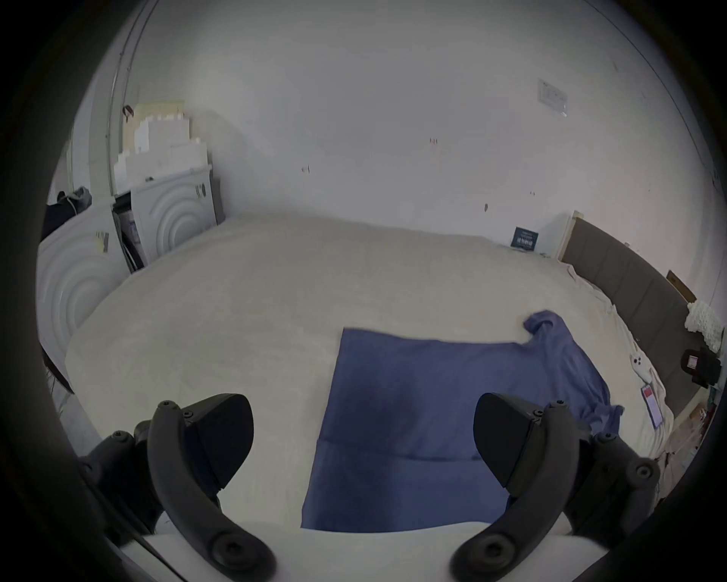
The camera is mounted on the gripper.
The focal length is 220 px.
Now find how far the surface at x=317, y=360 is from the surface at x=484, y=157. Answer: about 1168 millimetres
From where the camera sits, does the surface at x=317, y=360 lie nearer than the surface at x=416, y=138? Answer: yep
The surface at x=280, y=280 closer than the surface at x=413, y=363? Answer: nope
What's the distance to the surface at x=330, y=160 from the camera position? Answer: about 974 millimetres
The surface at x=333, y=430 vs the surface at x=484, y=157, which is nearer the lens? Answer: the surface at x=333, y=430
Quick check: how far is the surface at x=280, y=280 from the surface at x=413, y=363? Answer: about 403 millimetres
